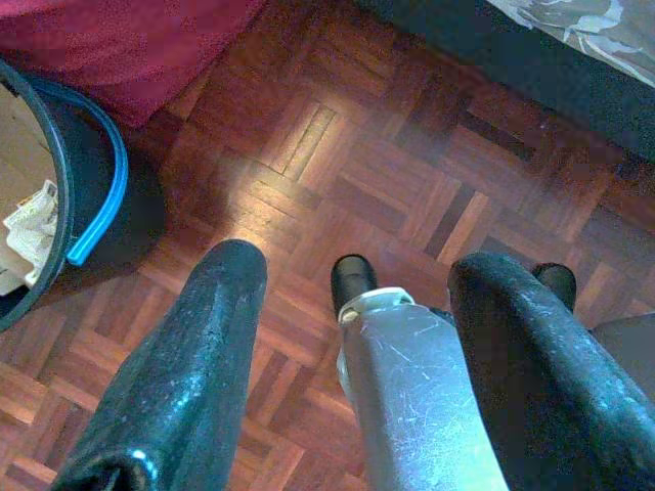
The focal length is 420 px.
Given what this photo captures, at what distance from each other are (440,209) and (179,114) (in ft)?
1.420

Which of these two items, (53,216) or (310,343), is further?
(310,343)

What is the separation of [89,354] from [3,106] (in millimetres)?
400

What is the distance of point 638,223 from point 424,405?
26.27 inches

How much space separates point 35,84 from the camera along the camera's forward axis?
1.367ft

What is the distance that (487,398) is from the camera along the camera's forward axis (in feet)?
0.271

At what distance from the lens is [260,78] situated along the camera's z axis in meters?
0.635

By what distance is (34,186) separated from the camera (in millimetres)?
525

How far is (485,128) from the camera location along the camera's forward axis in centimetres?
63.1

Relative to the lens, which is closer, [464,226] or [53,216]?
[53,216]

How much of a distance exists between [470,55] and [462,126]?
10.0 centimetres

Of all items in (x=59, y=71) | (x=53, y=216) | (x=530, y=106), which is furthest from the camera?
(x=530, y=106)

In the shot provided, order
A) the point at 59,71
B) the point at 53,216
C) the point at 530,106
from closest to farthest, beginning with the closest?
the point at 59,71, the point at 53,216, the point at 530,106

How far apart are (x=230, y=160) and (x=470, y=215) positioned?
384mm

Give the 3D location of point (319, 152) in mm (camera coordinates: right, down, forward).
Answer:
(-14, -144, 643)

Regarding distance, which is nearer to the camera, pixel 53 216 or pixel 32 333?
pixel 53 216

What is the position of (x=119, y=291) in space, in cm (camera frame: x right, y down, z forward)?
(-33.8, 7.4, 66.4)

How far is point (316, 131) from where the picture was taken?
64.1 centimetres

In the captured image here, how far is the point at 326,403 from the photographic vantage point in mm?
663

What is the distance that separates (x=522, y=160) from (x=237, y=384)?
2.170 feet

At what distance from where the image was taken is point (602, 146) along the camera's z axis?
2.048 feet

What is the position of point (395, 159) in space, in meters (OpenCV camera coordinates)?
(0.104, -0.134, 0.641)

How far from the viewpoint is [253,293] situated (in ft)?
0.273
